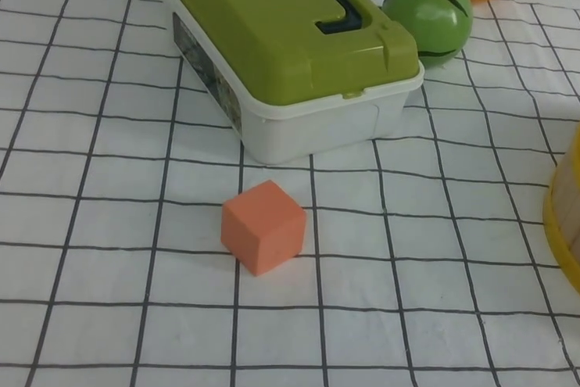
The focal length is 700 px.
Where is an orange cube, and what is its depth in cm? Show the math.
Position in the image: (263, 225)
Edges: (226, 247), (301, 207)
Span in the image = √((301 - 226)² + (247 - 207)²) = 85 px
Real span ≈ 5.2 cm
Depth = focal length × real span / span in the image = 700 × 5.2 / 85 = 42.8 cm
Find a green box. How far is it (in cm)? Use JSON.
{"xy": [308, 41], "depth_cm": 44.0}
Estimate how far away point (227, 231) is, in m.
0.417
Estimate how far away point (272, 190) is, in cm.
42.1
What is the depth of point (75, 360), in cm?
36.0
